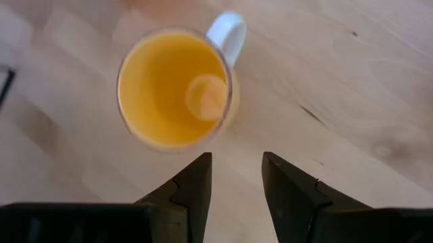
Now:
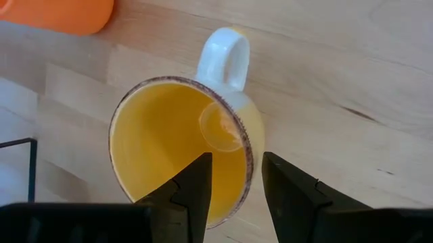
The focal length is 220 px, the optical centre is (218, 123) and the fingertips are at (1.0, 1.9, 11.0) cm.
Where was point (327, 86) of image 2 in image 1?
[291, 85]
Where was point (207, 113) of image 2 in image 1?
[196, 83]
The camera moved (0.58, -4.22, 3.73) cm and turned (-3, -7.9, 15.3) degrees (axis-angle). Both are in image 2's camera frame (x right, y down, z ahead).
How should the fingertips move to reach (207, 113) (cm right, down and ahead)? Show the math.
In image 1: (196, 83)
Lens distortion: small
With the camera's turn undone = (196, 83) rotated by (3, 7.9, -15.3) degrees = (215, 75)
Parallax in y = 75 - 113 = -38 px
Pixels from centre = 75 - 123 = -48 px
Depth = (focal length · move down - pixels from centre · move ahead) / parallax = (220 · (-4.22) - (-48) · 3.73) / (-38) = (-928.4 - (-179.04)) / (-38) = -749.36 / (-38) = 19.7 cm
Right of the camera = (x - centre x) · depth / focal length = (207 - 218) · 19.7 / 220 = -1.0 cm
Down from the camera = (y - centre y) · depth / focal length = (113 - 123) · 19.7 / 220 = -0.9 cm
From the fingertips = (right, down, depth) - fingertips = (-1.0, -0.9, 19.7) - (1.0, 1.9, 11.0) = (-2.0, -2.8, 8.7) cm
Between the fingers? no
